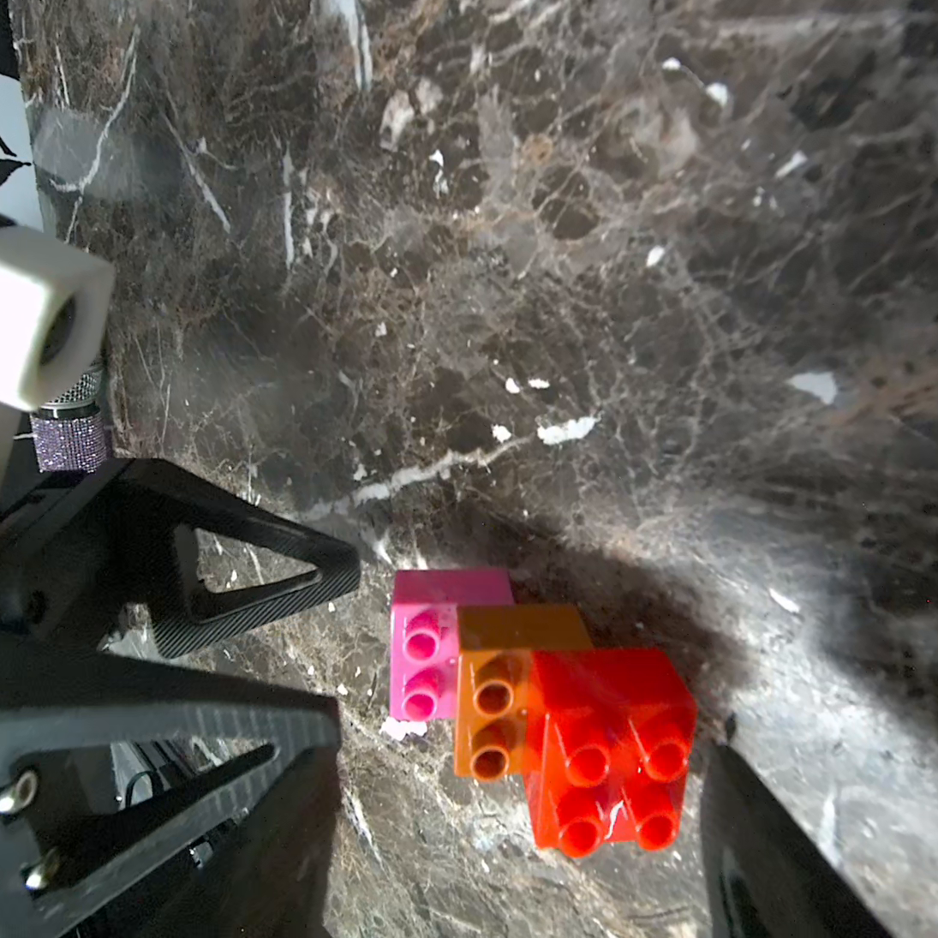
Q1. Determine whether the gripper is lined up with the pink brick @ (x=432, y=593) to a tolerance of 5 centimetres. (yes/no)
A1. yes

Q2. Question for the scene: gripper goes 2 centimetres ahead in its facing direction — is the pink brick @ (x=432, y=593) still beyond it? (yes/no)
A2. yes

